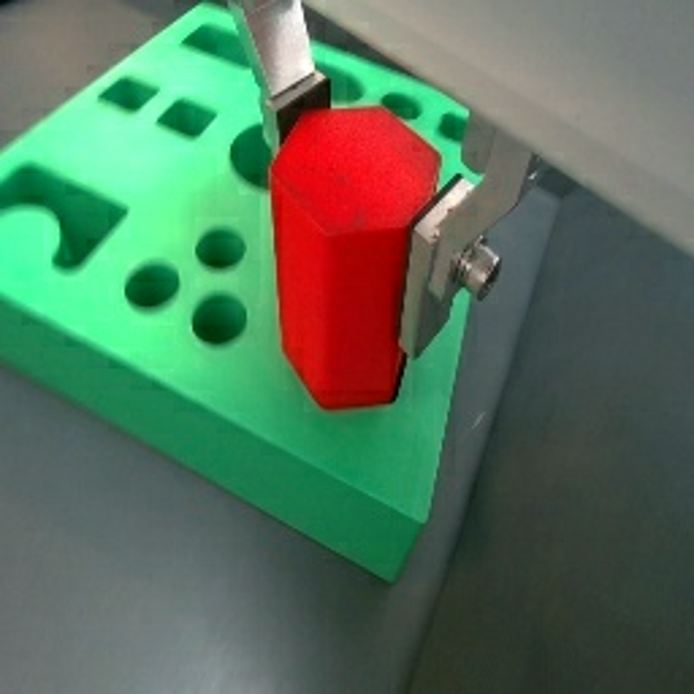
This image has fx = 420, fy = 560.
Which has the lower depth value, point (633, 131) or point (505, 399)? Format: JSON -> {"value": "point (633, 131)"}
Which has the lower depth value, point (239, 77) or point (562, 535)? Format: JSON -> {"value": "point (562, 535)"}
Which has the lower depth value, point (210, 546) or point (407, 326)? Format: JSON -> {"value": "point (407, 326)"}
what's the real distance point (407, 326) to point (505, 399)
(Unit: cm) Format: JSON -> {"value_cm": 11.6}
distance from camera to point (586, 294)? (Unit: cm) Format: JSON -> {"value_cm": 23.0}
Work out how far point (562, 535) is from point (633, 131). (Unit: cm) Format: JSON -> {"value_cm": 12.7}
